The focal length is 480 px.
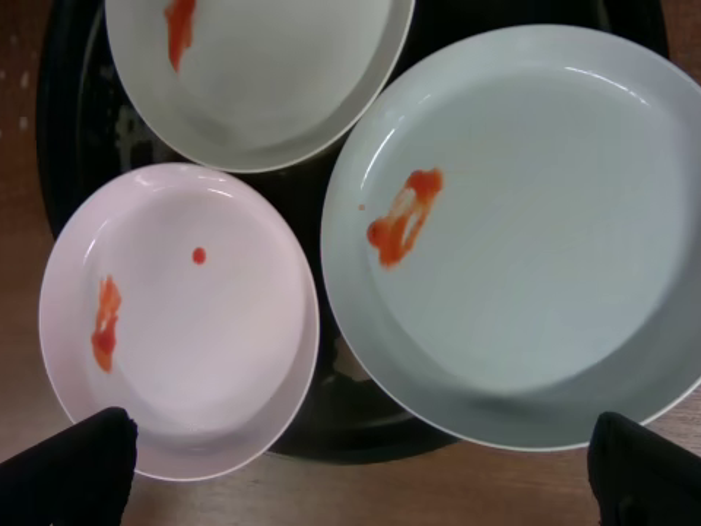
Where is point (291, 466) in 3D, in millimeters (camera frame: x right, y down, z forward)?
(-38, 131, 306)

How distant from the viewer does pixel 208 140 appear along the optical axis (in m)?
0.286

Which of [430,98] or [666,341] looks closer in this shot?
[666,341]

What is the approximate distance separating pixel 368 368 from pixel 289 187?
11.4 centimetres

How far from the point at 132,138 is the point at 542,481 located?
0.324 metres

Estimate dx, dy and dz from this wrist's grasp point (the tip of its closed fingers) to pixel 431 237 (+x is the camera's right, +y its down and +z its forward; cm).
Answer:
(4.1, -4.8, 15.2)

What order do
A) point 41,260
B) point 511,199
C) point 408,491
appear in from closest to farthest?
point 511,199 < point 408,491 < point 41,260

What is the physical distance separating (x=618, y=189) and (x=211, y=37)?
0.784ft

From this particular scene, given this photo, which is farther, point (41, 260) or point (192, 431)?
point (41, 260)

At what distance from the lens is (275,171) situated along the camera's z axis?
0.280 m

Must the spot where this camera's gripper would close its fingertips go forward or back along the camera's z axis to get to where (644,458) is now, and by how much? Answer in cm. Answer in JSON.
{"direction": "back", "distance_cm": 1.9}

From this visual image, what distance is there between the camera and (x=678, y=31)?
20.9cm

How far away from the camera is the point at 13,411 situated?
1.284ft

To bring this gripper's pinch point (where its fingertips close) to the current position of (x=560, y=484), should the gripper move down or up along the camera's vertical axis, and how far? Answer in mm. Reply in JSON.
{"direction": "down", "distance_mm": 84}

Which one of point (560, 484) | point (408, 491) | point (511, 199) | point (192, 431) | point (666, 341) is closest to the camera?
point (666, 341)

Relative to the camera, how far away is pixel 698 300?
7.45 inches

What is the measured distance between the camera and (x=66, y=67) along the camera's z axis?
31.0cm

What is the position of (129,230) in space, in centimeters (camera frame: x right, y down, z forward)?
(-14.4, -2.1, 31.1)

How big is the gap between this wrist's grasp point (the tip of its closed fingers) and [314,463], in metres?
0.224

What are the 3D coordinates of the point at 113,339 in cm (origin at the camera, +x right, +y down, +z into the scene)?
(-16.0, 5.2, 32.0)

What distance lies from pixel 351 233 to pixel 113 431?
0.183 metres

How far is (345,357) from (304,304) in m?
0.040

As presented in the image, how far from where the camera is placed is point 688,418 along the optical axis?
0.742 ft

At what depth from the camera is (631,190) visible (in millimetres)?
204

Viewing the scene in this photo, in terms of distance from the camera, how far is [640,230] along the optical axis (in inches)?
8.05

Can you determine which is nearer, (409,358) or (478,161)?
(478,161)

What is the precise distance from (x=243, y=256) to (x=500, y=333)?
153 millimetres
